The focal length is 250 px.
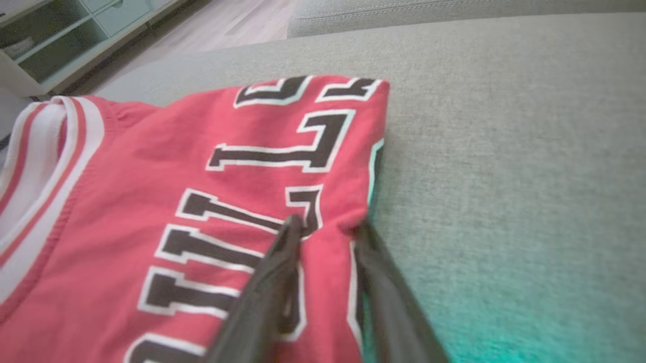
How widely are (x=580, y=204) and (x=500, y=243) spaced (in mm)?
31

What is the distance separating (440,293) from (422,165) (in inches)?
2.05

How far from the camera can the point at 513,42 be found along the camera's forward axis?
0.145 m

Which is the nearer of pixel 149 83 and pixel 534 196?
pixel 534 196

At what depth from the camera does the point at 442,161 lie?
103 mm

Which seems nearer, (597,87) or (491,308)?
(491,308)

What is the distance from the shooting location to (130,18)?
65.78 inches

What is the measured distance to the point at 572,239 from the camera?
76mm

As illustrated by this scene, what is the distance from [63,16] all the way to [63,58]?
25.5 cm

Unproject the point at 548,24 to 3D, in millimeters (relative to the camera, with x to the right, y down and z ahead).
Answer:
(146, -115, 152)

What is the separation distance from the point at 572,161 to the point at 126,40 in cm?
264.4

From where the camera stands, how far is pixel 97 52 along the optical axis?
1.570 metres

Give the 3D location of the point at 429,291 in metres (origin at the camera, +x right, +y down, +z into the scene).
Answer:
(0.034, 0.028, 0.078)

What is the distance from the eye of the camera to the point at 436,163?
0.103 meters

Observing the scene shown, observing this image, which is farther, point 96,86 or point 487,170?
point 96,86

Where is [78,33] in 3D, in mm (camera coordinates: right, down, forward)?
(-1600, -1103, 1519)

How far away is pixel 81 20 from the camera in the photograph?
1496 millimetres

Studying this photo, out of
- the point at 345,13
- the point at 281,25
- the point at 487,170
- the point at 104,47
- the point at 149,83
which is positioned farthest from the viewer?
the point at 104,47

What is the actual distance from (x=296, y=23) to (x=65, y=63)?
2.027 m

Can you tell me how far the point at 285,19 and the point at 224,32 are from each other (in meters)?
0.428

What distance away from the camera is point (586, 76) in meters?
0.113

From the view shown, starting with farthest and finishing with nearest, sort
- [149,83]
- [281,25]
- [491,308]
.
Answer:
[281,25] → [149,83] → [491,308]

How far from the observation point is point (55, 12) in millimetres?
1389
